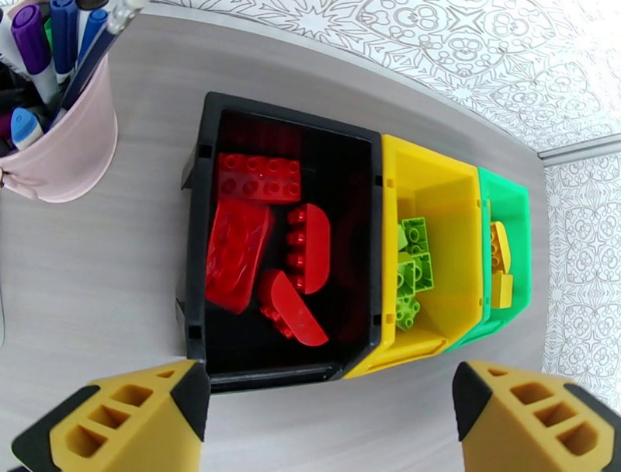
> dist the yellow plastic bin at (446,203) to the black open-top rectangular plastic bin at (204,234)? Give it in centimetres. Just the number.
22.9
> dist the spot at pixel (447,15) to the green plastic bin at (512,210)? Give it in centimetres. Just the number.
23.4
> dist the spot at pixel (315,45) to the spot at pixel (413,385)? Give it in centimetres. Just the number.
38.3
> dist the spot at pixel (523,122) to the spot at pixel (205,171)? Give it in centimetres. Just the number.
53.6
